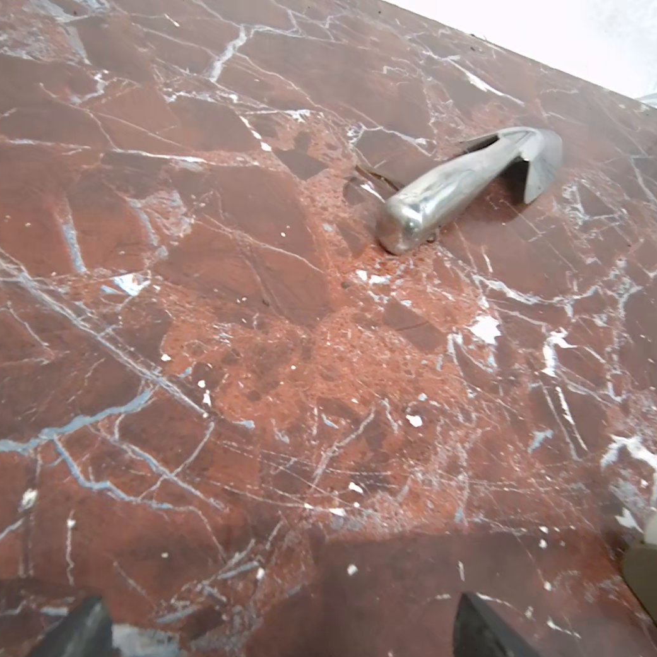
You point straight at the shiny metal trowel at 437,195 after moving 0.080m to the right and 0.068m up.
